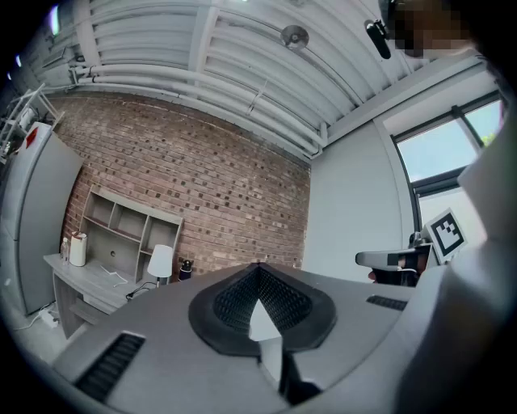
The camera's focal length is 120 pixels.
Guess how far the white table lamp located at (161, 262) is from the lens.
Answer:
0.575 m.
